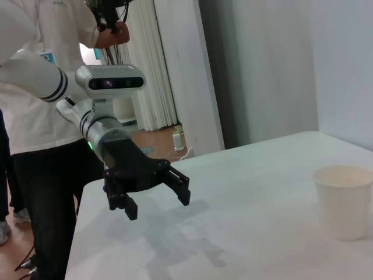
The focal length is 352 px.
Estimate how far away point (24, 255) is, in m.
2.07
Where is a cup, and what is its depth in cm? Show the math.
Pixel: (344, 200)
Opposite edges: (343, 165), (343, 240)
Apparent size = 240 − 165 = 75 px
True size ≈ 10.1 cm
Distance = focal length × true size ÷ apparent size = 352 × 10.1 ÷ 75 = 47.4 cm
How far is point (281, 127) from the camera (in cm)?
172.7
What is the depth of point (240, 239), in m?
0.51
